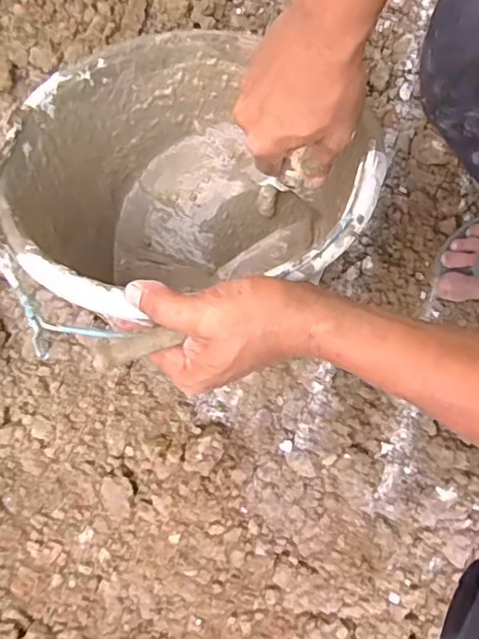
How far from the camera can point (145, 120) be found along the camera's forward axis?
55.4 centimetres

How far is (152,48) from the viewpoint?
503 millimetres

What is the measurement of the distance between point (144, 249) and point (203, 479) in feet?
0.88

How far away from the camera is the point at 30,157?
1.579 ft

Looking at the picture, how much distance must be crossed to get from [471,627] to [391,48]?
584 millimetres

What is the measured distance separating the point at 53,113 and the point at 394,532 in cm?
55.4

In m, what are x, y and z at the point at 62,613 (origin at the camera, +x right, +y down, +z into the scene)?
(-0.202, 0.340, 0.773)

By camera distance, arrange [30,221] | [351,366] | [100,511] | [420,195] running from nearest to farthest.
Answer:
[351,366]
[30,221]
[420,195]
[100,511]

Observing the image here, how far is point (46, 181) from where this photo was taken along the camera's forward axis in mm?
495

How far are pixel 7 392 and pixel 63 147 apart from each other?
0.35 meters

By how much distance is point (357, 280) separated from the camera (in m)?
0.65

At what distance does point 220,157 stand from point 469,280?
12.02 inches

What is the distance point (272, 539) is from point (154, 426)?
0.607 feet

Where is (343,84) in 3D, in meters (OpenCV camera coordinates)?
(0.065, -0.148, 0.329)

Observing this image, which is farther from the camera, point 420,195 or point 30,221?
point 420,195

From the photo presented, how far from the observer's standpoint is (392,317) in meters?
0.35

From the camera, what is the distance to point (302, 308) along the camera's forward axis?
348 mm

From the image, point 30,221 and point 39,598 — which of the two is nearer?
point 30,221

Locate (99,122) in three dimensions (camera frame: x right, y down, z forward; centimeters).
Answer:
(-12.8, -18.7, 52.7)

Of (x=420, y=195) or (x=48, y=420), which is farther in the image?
(x=48, y=420)

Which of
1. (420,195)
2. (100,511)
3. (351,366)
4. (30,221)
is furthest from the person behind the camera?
(100,511)

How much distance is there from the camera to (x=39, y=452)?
29.19 inches

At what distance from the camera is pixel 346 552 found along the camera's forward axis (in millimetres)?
671
